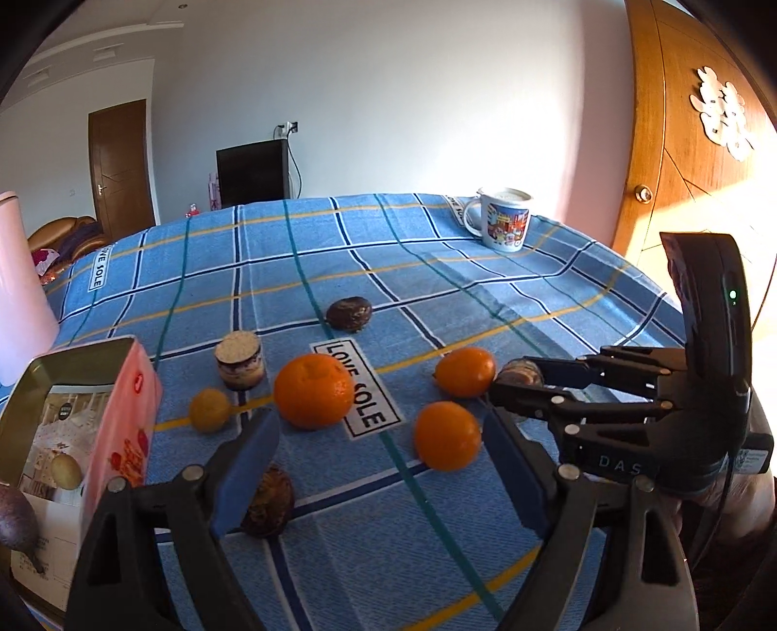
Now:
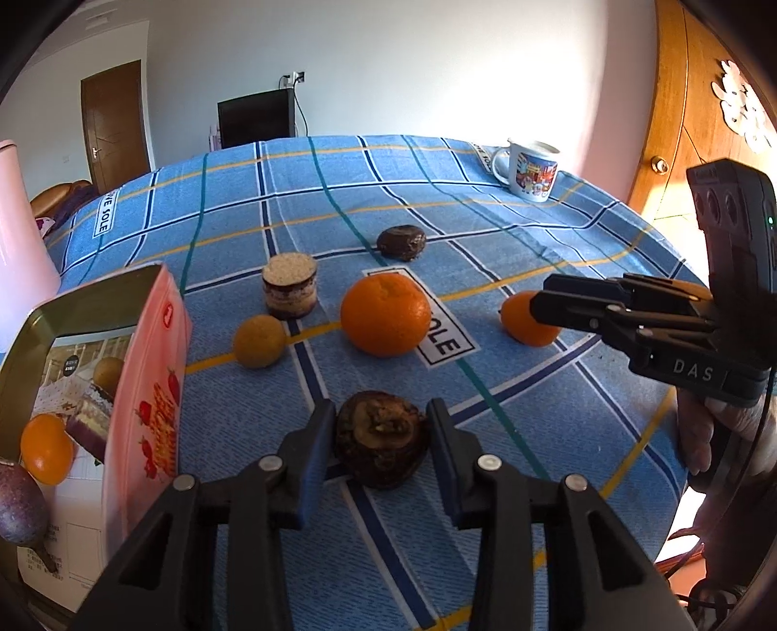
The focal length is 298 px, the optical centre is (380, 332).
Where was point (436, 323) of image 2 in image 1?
[367, 396]
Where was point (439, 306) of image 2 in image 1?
[374, 379]
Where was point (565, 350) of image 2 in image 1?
hidden
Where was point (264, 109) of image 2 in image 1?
[259, 158]
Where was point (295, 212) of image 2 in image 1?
[263, 281]
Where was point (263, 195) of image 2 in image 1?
[238, 262]
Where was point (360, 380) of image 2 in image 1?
[287, 448]
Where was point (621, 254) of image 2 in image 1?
[595, 299]
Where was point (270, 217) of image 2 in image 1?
[241, 285]
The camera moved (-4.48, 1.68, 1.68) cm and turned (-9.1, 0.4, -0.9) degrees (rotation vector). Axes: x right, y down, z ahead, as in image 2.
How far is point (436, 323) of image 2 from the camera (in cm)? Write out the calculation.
In image 1: (367, 396)
Lens distortion: small
Corrected for the turn = (367, 396) rotated by (9.1, -0.4, 0.9) degrees = (365, 348)
Shift in x = 365 - 436 = -71 px
Pixels from centre = 365 - 380 = -15 px
Depth = (focal length * move right - pixels from centre * move ahead) / shift = (298 * (-4.48) - (-15) * 1.68) / (-71) = (-1335.04 - (-25.2)) / (-71) = -1309.84 / (-71) = 18.4 cm
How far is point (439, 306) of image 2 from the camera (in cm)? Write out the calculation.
In image 1: (374, 379)
Lens distortion: small
Corrected for the turn = (374, 379) rotated by (9.1, -0.4, 0.9) degrees = (372, 331)
Shift in x = 372 - 439 = -67 px
Pixels from centre = 372 - 380 = -8 px
Depth = (focal length * move right - pixels from centre * move ahead) / shift = (298 * (-4.48) - (-8) * 1.68) / (-67) = (-1335.04 - (-13.44)) / (-67) = -1321.6 / (-67) = 19.7 cm
